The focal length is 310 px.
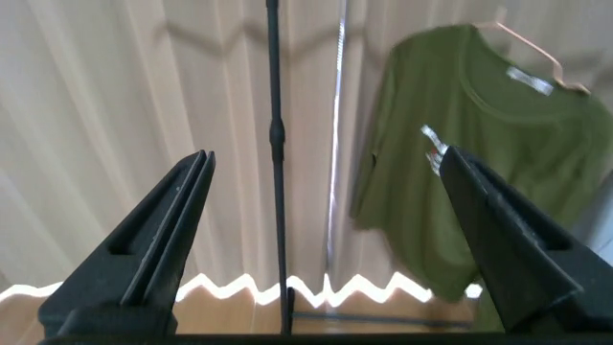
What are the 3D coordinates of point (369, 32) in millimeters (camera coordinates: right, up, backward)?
(133, 285, -632)

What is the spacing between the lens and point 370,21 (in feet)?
2.030

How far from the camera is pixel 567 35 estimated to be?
613mm

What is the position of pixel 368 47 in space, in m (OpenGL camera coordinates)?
(0.135, 0.261, -0.653)

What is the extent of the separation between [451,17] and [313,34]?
272mm

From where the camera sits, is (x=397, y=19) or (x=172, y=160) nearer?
(x=397, y=19)

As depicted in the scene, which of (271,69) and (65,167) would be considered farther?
(65,167)

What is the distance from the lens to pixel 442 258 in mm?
607

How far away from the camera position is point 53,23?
0.648 metres

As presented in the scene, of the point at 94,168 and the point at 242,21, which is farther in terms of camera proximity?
the point at 94,168

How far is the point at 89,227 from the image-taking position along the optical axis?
1.046m

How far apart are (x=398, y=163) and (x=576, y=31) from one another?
42.9cm

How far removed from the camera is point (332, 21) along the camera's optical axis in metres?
0.619

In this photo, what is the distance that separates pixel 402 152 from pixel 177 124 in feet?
1.804

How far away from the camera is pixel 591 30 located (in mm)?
605

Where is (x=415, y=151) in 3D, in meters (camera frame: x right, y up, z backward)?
(0.212, 0.039, -0.594)

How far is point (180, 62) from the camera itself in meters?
0.692

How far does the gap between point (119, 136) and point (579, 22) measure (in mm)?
1060

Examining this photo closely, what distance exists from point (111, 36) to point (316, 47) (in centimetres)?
43.7

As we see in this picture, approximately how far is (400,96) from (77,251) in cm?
123.2

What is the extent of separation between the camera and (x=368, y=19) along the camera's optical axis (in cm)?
61.8
